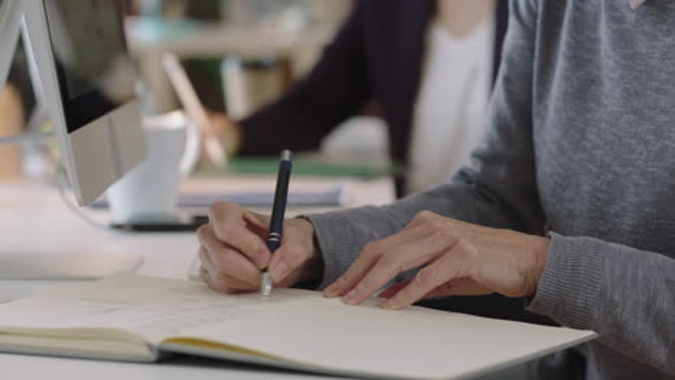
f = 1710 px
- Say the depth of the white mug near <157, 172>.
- 1.77 metres
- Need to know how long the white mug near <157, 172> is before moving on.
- 0.12 metres
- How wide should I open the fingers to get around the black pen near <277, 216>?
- 0.01 metres
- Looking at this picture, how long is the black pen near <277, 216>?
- 0.12 metres
